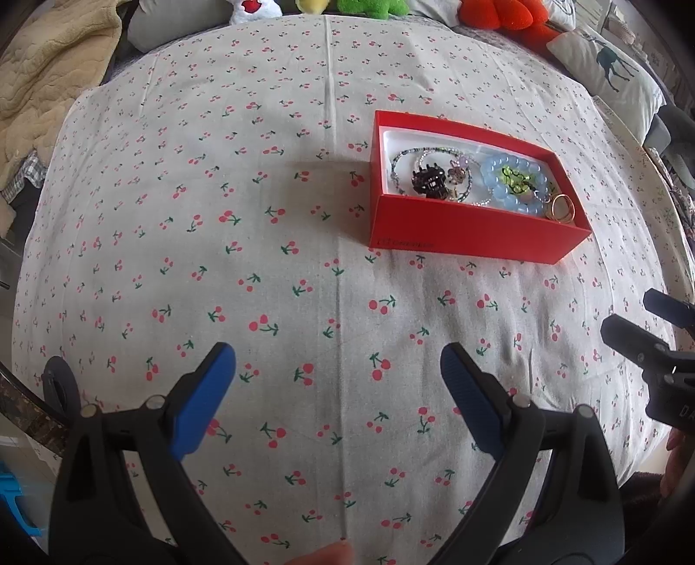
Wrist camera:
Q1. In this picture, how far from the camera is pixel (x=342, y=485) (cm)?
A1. Close to 11.8cm.

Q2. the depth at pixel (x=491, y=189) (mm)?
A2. Looks like 165mm.

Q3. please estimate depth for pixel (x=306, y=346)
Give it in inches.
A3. 6.1in, roughly.

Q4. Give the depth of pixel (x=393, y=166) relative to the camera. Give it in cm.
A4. 17.1cm.

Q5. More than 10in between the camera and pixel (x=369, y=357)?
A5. no

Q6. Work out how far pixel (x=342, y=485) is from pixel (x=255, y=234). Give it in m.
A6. 0.172m

